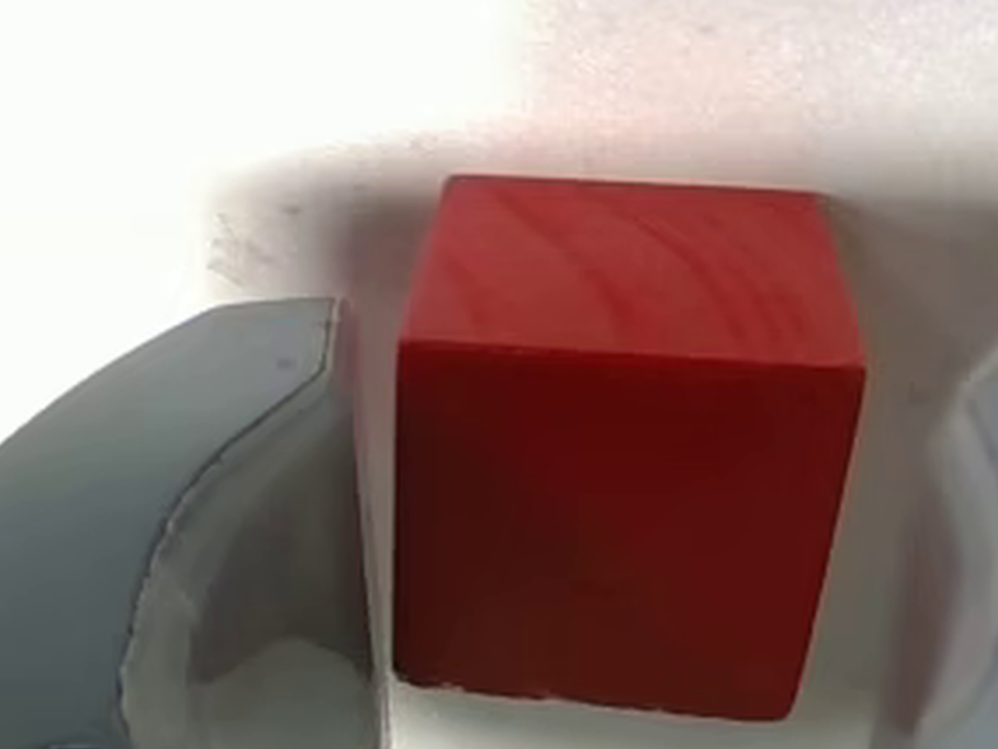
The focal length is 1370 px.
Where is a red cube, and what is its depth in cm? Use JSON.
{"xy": [618, 495], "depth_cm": 12.1}
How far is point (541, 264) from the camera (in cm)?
13.0
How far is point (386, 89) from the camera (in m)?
0.15
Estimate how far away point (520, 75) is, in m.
0.14
